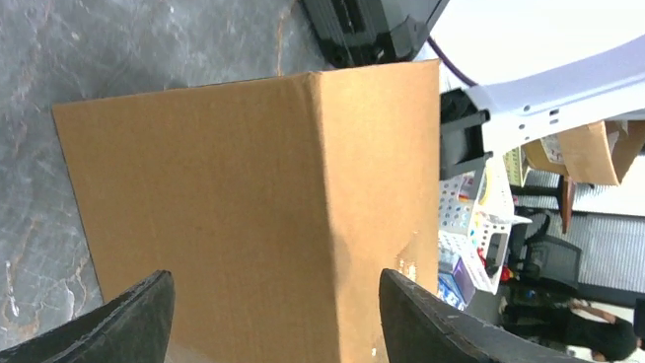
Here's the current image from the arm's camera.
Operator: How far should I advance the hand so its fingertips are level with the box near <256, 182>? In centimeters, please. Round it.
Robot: about 3 centimetres
